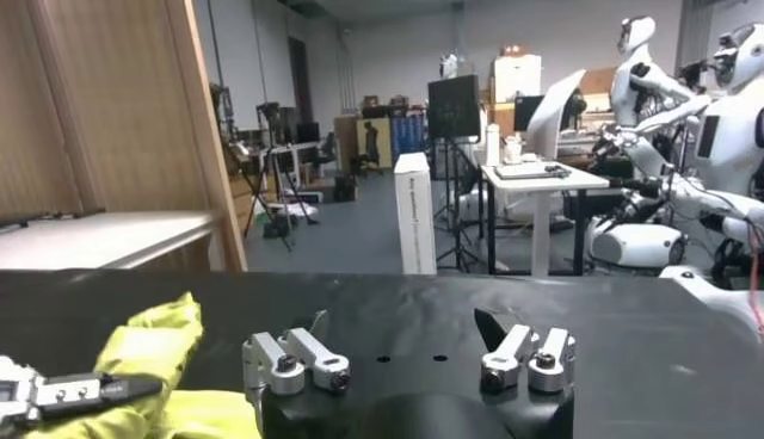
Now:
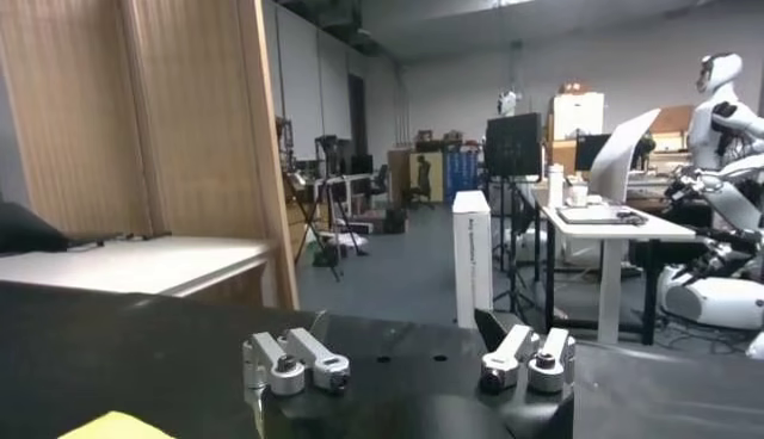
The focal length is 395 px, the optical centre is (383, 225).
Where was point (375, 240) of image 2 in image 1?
[325, 208]
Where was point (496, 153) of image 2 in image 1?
[437, 115]
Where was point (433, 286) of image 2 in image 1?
[384, 250]
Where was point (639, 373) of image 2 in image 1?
[544, 298]
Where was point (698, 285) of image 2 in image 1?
[618, 231]
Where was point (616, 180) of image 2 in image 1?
[548, 138]
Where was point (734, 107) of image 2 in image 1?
[648, 68]
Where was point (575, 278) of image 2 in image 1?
[516, 233]
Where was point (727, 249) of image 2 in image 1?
[639, 197]
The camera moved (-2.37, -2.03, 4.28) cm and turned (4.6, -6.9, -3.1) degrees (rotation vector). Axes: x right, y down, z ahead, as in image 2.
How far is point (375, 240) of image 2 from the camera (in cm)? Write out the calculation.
Match in image 1: (325, 208)
Lens distortion: small
With the camera's turn undone = (325, 208) rotated by (-4.6, 6.9, 3.1) degrees = (373, 238)
Disparity in x = 373 − 375 = -2 px, too small to triangulate
Depth ≈ 501.2 cm
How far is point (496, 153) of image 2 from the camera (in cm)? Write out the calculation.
Match in image 1: (437, 115)
Lens distortion: small
With the camera's turn undone = (437, 115) rotated by (-4.6, 6.9, 3.1) degrees = (490, 151)
Disparity in x = 490 − 496 = -6 px, too small to triangulate
Depth ≈ 219.0 cm
